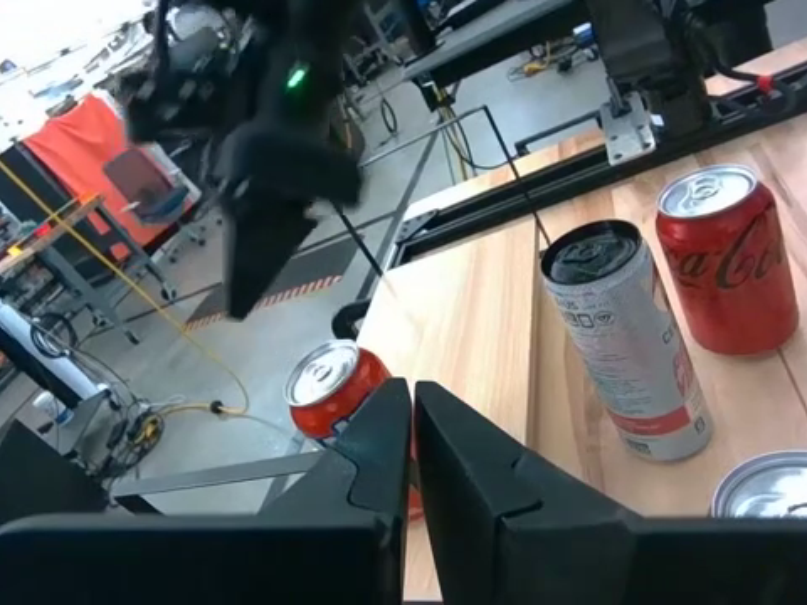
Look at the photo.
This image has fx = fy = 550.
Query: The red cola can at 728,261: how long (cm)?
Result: Probably 13.0 centimeters.
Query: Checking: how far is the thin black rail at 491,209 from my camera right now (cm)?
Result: The depth is 72.2 centimeters.
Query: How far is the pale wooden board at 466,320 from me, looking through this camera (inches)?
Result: The pale wooden board at 466,320 sits about 20.2 inches away.
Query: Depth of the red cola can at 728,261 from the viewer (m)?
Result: Looks like 0.330 meters.
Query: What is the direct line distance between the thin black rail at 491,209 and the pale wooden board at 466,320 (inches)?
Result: It's about 10.4 inches.
